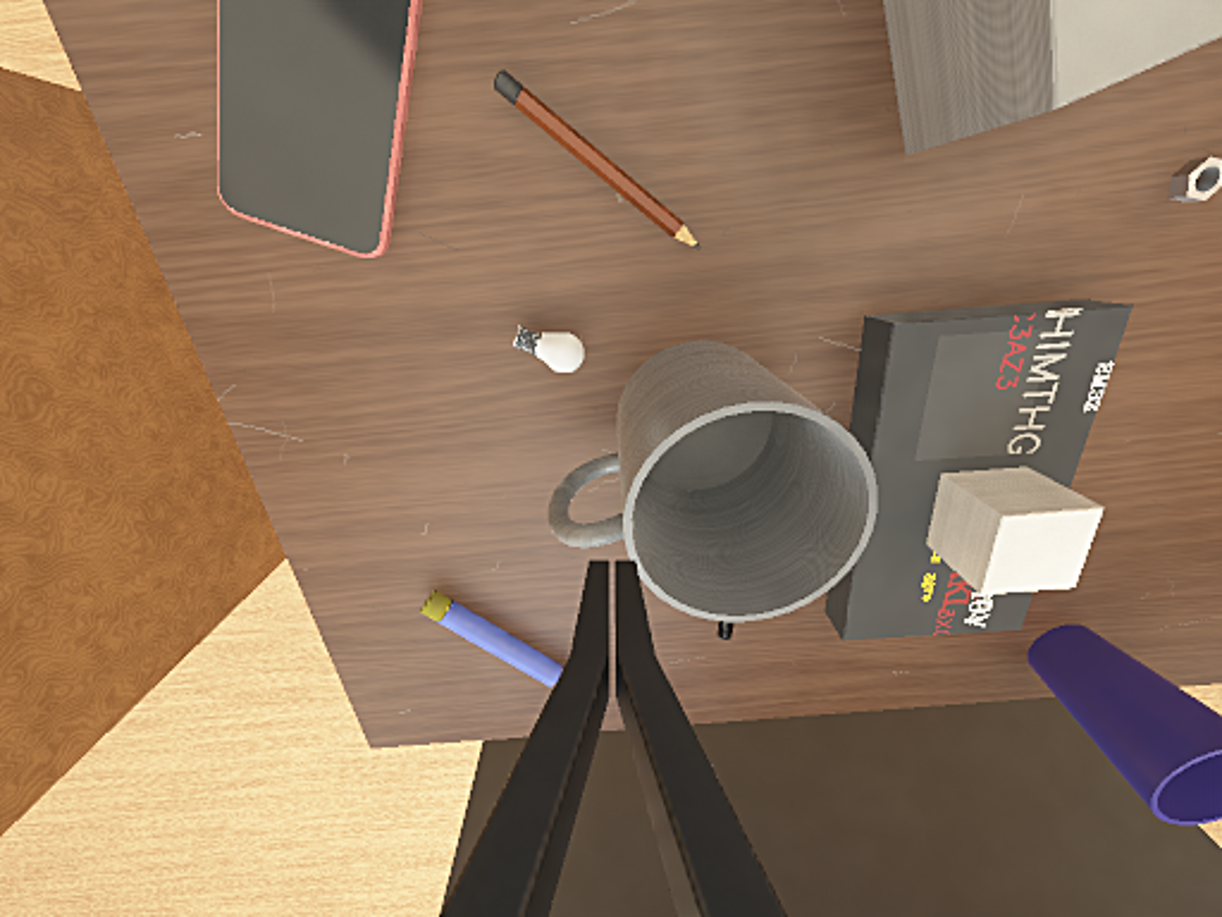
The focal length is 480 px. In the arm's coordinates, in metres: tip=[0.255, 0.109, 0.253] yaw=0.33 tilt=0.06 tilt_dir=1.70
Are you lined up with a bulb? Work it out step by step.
Bulb: at (552, 349)
Spot straight below the gripper: (607, 368)
Error right in the image ≈ -0.028 m
Error up in the image ≈ 0.014 m
Image right, in the arm's axes = (cos(yaw), sin(yaw)) = (cos(0.33), sin(0.33)) = (0.946, 0.324)
Image up, in the arm's axes = (-sin(yaw), cos(yaw)) = (-0.324, 0.946)
Move = error right × image right + error up × image up = -0.028 × (0.946, 0.324) + 0.014 × (-0.324, 0.946) = (-0.031, 0.004) m
New position = tip + move = (0.255, 0.109) + (-0.031, 0.004) = (0.224, 0.113) m
Length of the move = √((-0.031)² + 0.004²) = 0.031 m
Lined up (within 0.02 m)? 0.031 ≥ 0.02, so no
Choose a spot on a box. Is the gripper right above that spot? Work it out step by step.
Box: at (960, 426)
Spot straight below the gripper: (607, 368)
Error right in the image ≈ 0.180 m
Error up in the image ≈ -0.025 m
Image right, in the arm's axes = (cos(yaw), sin(yaw)) = (cos(0.33), sin(0.33)) = (0.946, 0.324)
Image up, in the arm's axes = (-sin(yaw), cos(yaw)) = (-0.324, 0.946)
Move = error right × image right + error up × image up = 0.180 × (0.946, 0.324) + (-0.025) × (-0.324, 0.946) = (0.178, 0.035) m
New position = tip + move = (0.255, 0.109) + (0.178, 0.035) = (0.433, 0.144) m
Length of the move = √(0.178² + 0.035²) = 0.181 m
Lined up (within 0.02 m)? 0.181 ≥ 0.02, so no
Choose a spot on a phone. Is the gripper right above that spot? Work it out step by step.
Phone: at (316, 115)
Spot straight below the gripper: (607, 368)
Error right in the image ≈ -0.125 m
Error up in the image ≈ 0.113 m
Image right, in the arm's axes = (cos(yaw), sin(yaw)) = (cos(0.33), sin(0.33)) = (0.946, 0.324)
Image up, in the arm's axes = (-sin(yaw), cos(yaw)) = (-0.324, 0.946)
Move = error right × image right + error up × image up = -0.125 × (0.946, 0.324) + 0.113 × (-0.324, 0.946) = (-0.155, 0.066) m
New position = tip + move = (0.255, 0.109) + (-0.155, 0.066) = (0.100, 0.175) m
Length of the move = √((-0.155)² + 0.066²) = 0.168 m
Lined up (within 0.02 m)? 0.168 ≥ 0.02, so no
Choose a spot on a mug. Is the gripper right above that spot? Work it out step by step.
Mug: at (726, 488)
Spot straight below the gripper: (607, 368)
Error right in the image ≈ 0.069 m
Error up in the image ≈ -0.068 m
Image right, in the arm's axes = (cos(yaw), sin(yaw)) = (cos(0.33), sin(0.33)) = (0.946, 0.324)
Image up, in the arm's axes = (-sin(yaw), cos(yaw)) = (-0.324, 0.946)
Move = error right × image right + error up × image up = 0.069 × (0.946, 0.324) + (-0.068) × (-0.324, 0.946) = (0.087, -0.042) m
New position = tip + move = (0.255, 0.109) + (0.087, -0.042) = (0.342, 0.067) m
Length of the move = √(0.087² + (-0.042)²) = 0.097 m
Lined up (within 0.02 m)? 0.097 ≥ 0.02, so no
